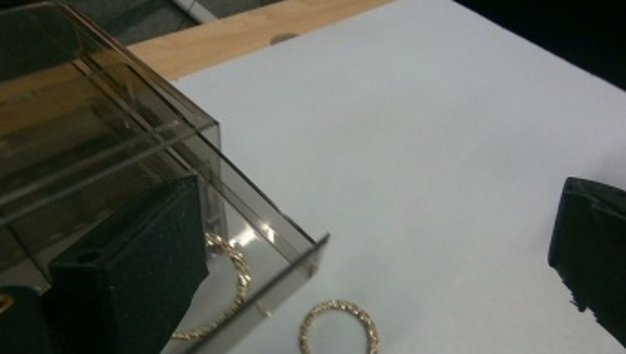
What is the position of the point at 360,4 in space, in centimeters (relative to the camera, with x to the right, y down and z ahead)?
(6.6, -23.7, 54.3)

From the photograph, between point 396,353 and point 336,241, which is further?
point 336,241

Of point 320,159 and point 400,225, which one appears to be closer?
point 400,225

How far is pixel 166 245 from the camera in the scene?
3.05 inches

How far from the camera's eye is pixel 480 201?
11.90 inches

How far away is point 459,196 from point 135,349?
10.89 inches

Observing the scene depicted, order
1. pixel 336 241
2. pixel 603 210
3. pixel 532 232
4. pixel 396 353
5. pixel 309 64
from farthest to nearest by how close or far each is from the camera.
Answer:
pixel 309 64
pixel 532 232
pixel 336 241
pixel 396 353
pixel 603 210

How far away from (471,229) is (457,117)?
13.0 cm

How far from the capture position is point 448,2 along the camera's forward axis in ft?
1.789

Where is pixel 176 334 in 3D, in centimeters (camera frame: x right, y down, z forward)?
(-7.2, 8.4, 21.4)

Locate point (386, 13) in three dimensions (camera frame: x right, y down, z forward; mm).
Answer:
(93, -206, 495)

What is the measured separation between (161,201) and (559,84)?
48.4cm

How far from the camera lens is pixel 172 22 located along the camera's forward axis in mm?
1601

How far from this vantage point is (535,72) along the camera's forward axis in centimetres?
44.5

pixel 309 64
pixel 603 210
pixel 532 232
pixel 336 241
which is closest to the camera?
pixel 603 210

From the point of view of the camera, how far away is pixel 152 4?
1.674 meters

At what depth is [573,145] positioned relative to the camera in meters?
0.363

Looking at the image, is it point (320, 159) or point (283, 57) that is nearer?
point (320, 159)

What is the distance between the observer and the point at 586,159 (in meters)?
0.351

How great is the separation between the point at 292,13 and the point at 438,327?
1.353 feet

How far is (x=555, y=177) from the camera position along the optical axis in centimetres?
32.9

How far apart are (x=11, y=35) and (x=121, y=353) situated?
0.228m

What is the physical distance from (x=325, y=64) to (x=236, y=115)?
0.391 feet
